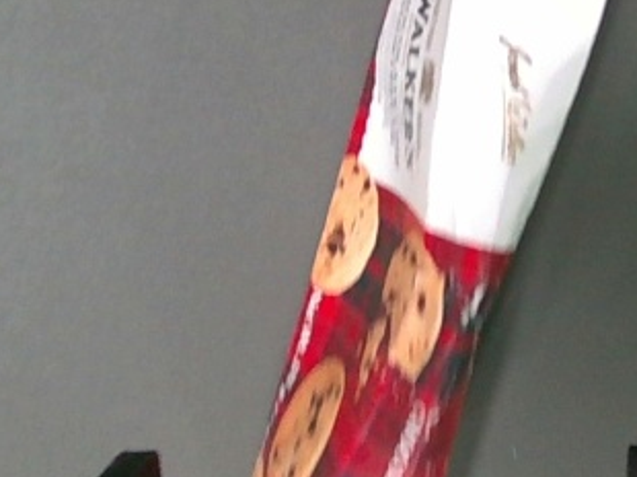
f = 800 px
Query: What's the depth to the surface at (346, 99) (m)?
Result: 0.274
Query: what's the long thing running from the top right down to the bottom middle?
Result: packet of cookies
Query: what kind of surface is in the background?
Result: plain grey surface
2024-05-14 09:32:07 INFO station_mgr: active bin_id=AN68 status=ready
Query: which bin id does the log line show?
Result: AN68
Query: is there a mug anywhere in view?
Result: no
